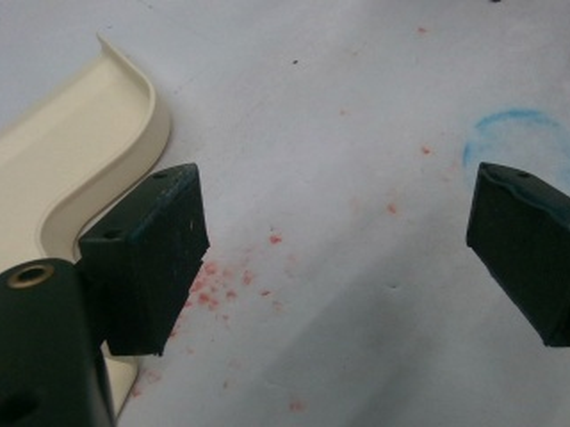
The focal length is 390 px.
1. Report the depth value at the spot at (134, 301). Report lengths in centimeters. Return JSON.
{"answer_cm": 7.7}
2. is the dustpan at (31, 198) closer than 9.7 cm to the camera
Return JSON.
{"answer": false}
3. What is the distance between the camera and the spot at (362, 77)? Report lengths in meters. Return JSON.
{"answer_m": 0.177}
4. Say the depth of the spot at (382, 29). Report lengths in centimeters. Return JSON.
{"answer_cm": 18.8}
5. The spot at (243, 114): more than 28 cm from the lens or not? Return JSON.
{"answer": false}
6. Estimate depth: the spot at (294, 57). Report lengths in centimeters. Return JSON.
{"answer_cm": 19.5}
